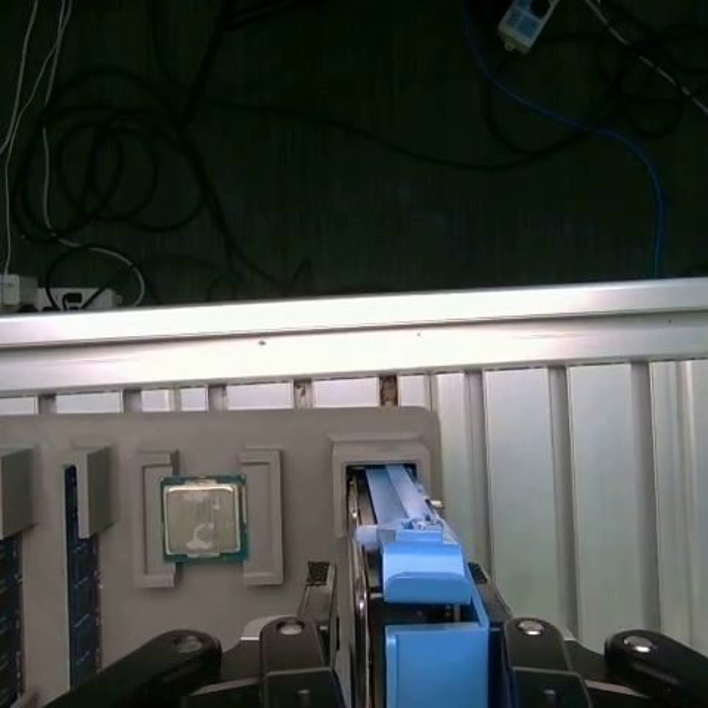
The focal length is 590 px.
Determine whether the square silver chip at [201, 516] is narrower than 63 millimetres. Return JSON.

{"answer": true}

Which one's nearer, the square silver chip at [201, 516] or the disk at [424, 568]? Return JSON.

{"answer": "disk"}

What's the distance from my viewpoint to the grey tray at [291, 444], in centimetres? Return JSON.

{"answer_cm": 26.5}

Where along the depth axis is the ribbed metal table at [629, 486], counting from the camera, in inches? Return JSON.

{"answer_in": 10.9}

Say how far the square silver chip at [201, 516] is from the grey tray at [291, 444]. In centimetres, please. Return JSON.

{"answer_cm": 5.0}

